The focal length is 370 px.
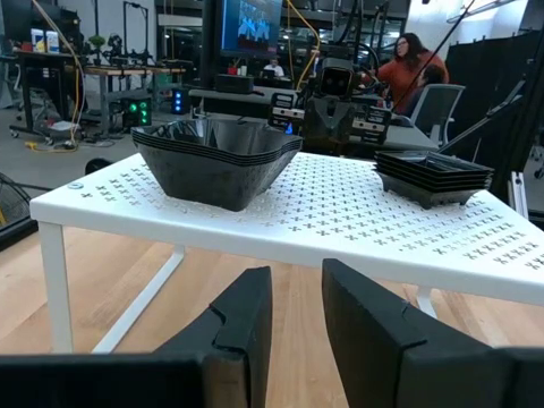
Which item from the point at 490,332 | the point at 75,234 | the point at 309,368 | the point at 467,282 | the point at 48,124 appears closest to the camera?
the point at 467,282

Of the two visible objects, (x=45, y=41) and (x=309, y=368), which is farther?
(x=45, y=41)

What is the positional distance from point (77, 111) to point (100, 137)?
0.433 metres

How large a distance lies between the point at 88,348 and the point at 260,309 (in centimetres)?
30.5

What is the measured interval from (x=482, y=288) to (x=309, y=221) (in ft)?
0.373

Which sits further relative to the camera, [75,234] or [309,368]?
[75,234]

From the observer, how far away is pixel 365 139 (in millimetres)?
592

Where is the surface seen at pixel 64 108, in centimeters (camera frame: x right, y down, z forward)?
(-227.4, -104.7, 391.3)

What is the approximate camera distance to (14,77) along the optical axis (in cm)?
371.4

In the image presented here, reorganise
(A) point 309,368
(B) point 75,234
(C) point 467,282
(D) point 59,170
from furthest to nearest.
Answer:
1. (D) point 59,170
2. (B) point 75,234
3. (A) point 309,368
4. (C) point 467,282

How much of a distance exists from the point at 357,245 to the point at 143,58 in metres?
4.232

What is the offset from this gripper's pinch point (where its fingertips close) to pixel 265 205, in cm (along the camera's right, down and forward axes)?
(-1.1, -1.9, 16.5)

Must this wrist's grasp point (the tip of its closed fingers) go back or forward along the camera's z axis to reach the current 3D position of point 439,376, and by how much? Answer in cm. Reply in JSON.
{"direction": "back", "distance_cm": 6.1}

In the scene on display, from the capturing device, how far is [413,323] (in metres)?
0.067

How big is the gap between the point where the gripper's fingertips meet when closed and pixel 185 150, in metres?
0.168

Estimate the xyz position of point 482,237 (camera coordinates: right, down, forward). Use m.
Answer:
(0.153, 0.024, 0.271)

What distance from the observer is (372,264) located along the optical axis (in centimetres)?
22.9

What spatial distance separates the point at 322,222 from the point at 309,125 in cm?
32.1

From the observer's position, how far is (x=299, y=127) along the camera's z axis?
0.589 metres

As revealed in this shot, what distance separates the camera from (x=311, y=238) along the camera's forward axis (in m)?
0.234

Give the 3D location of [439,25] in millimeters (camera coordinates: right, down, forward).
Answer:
(1637, -1752, 3645)

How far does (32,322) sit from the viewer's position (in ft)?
1.085

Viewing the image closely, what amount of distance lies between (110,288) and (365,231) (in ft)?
0.954

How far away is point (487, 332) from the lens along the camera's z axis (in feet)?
1.305

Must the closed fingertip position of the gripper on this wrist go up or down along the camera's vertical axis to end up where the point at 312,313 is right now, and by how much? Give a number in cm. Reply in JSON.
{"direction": "down", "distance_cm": 9.8}

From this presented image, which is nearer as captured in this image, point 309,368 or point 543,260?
point 543,260

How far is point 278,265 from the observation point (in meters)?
0.480
